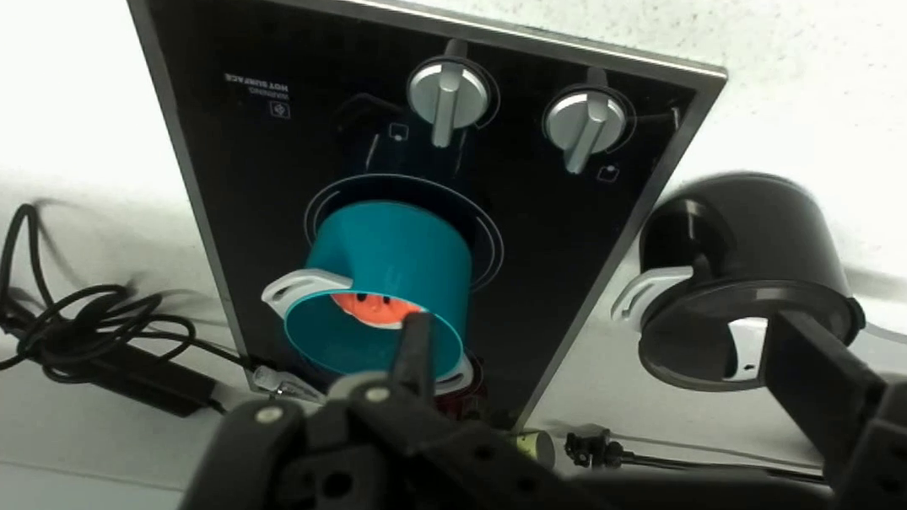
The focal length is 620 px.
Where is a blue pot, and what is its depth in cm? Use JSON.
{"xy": [388, 249], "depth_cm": 37.1}
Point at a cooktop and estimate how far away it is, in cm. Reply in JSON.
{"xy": [347, 97], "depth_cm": 34.6}
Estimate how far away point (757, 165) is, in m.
0.359
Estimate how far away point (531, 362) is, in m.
0.576
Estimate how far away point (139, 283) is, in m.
0.535
